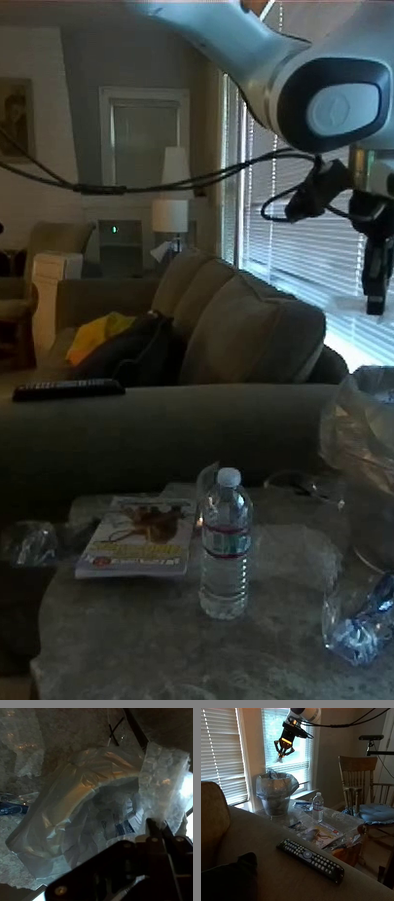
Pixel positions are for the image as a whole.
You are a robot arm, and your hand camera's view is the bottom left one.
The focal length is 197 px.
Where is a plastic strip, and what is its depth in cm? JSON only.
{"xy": [162, 780], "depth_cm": 16.6}
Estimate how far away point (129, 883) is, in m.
0.12
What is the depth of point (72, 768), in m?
0.29
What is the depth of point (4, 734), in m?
0.38
